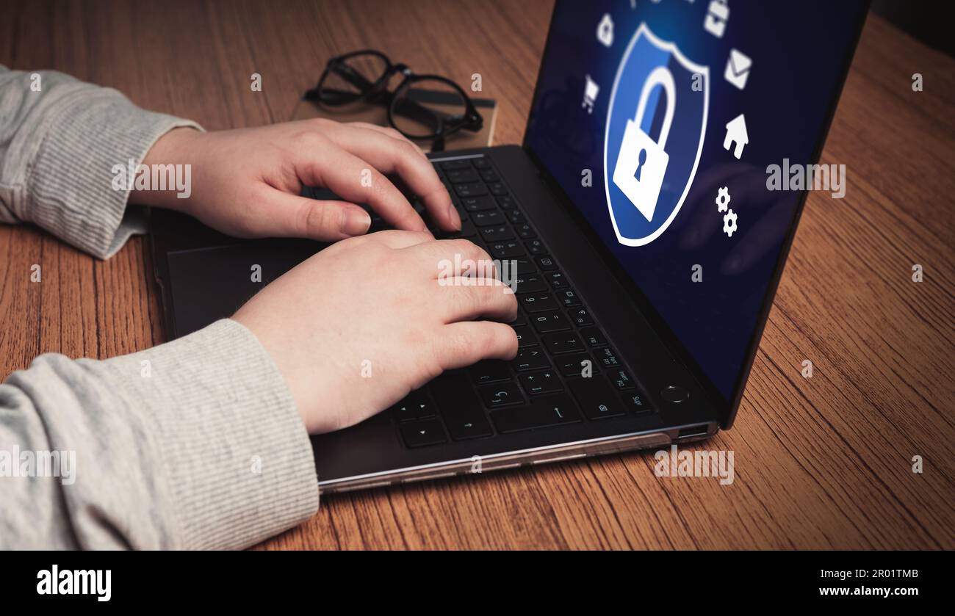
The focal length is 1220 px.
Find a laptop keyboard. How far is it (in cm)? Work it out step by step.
Pixel: (538, 337)
Edge pixels: (486, 159), (535, 429)
Span in the image = sqrt((535 - 486)**2 + (429 - 159)**2) = 274 px
True span ~ 15.3 cm
Distance = focal length * true span / span in the image = 1220 * 15.3 / 274 = 68.1 cm
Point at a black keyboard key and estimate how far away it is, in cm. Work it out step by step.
Pixel: (538, 413)
Edge pixels: (494, 422), (576, 407)
Span in the image = sqrt((576 - 494)**2 + (422 - 407)**2) = 83 px
True span ~ 4.4 cm
Distance = focal length * true span / span in the image = 1220 * 4.4 / 83 = 64.7 cm
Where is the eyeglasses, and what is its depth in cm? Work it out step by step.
Pixel: (404, 103)
Edge pixels: (322, 73), (483, 124)
Span in the image = sqrt((483 - 322)**2 + (124 - 73)**2) = 169 px
True span ~ 14.1 cm
Distance = focal length * true span / span in the image = 1220 * 14.1 / 169 = 101.8 cm
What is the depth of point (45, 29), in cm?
112.4
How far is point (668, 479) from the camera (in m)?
0.654
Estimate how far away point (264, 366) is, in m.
0.629
